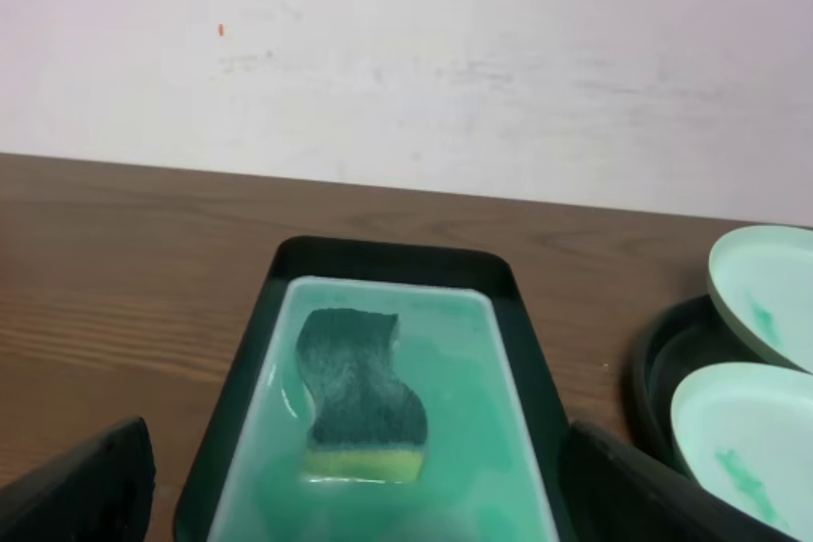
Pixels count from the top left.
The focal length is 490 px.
Figure out the distance from the fingertips to the green sponge. Answer: 20.4 centimeters
Estimate the straight-line distance from the gripper tips to the white plate near (753, 408). Answer: 35.0 centimeters
